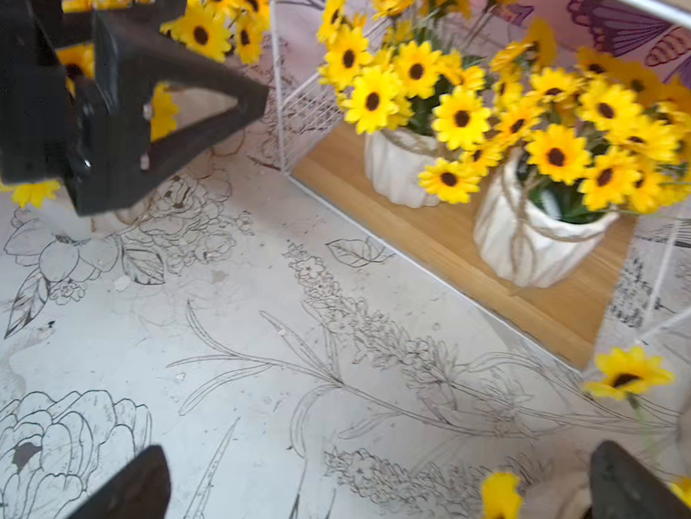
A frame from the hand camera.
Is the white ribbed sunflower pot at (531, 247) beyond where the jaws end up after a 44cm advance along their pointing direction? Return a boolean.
False
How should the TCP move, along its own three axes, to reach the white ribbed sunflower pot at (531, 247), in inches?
It's 4.4in to the right, 2.7in down and 8.6in forward in the gripper's frame.
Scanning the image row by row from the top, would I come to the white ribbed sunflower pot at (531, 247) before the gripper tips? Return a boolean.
True.
